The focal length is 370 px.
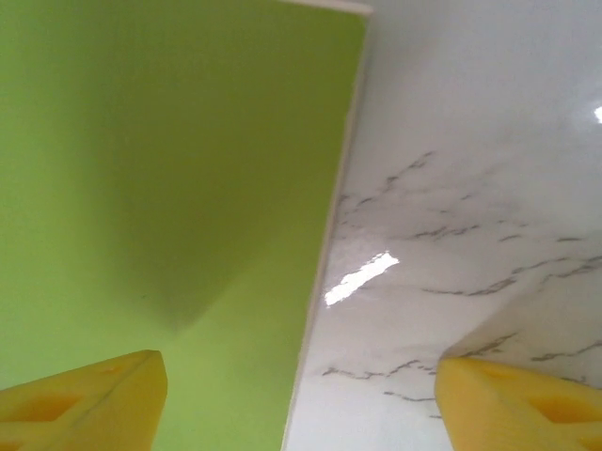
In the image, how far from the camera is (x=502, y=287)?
3.00 inches

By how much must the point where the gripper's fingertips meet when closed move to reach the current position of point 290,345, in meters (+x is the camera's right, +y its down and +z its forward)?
(-0.005, -0.001, 0.013)

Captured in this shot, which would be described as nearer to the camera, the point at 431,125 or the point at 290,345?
the point at 431,125

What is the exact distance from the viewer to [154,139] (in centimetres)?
8.6

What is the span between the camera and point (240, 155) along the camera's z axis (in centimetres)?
8.1

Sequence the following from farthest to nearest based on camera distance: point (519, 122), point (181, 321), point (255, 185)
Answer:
point (181, 321)
point (255, 185)
point (519, 122)

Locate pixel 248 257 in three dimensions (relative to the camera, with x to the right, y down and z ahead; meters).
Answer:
(-0.014, 0.009, 0.095)

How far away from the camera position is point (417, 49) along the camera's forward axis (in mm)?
60

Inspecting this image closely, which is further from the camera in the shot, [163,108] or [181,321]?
[181,321]

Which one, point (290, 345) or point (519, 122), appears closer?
point (519, 122)

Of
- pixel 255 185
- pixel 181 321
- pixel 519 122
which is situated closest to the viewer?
pixel 519 122

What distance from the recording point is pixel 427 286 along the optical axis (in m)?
0.082

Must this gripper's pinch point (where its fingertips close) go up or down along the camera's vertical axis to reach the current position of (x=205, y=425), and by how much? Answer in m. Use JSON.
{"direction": "down", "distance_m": 0.044}

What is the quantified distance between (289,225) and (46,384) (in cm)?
5.9

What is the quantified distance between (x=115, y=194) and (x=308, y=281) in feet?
0.186

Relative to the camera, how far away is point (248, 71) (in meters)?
0.071

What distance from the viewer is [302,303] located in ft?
0.319

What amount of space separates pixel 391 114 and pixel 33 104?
0.088 metres

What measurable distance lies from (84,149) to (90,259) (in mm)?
39

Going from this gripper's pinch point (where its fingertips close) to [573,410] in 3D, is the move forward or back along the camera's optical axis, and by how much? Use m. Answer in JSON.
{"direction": "back", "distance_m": 0.026}

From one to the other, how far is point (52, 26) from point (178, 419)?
0.141 meters

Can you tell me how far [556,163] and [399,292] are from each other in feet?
0.135

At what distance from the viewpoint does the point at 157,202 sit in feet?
0.311

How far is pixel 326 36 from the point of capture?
6.4cm

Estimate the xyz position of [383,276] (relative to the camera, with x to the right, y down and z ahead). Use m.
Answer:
(0.019, 0.012, 0.085)

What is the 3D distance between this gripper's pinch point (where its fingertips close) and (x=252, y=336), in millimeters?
23

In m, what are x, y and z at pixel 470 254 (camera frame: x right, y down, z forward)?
(0.034, 0.006, 0.075)
